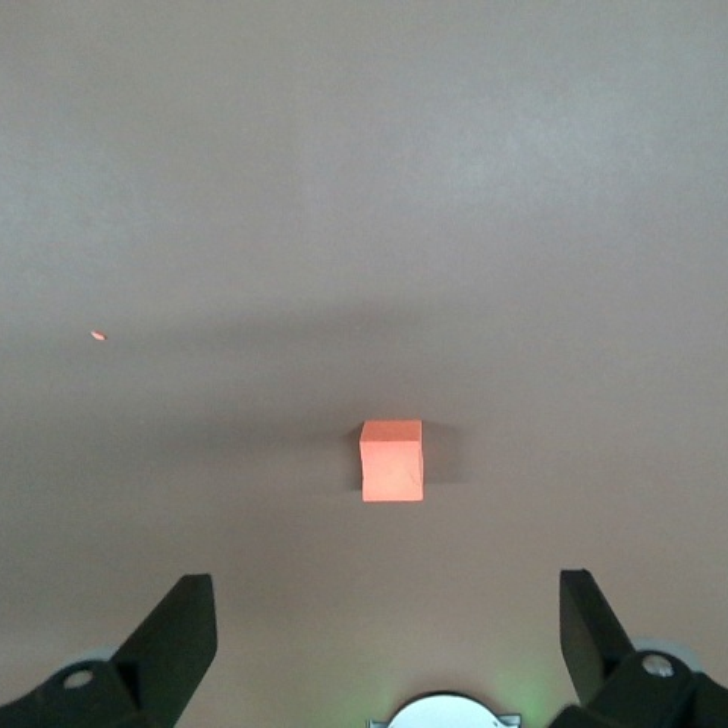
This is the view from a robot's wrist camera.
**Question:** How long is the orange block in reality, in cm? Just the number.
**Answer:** 8.1

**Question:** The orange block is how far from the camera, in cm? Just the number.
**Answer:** 56.8

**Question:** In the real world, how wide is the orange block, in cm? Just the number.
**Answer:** 5.8

